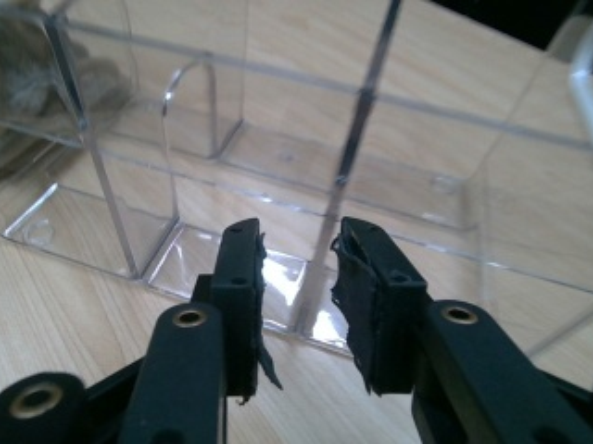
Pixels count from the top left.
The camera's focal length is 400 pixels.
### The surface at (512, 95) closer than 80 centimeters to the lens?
Yes.

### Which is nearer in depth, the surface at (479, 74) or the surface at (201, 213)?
The surface at (201, 213).

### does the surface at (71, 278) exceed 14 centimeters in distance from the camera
Yes.

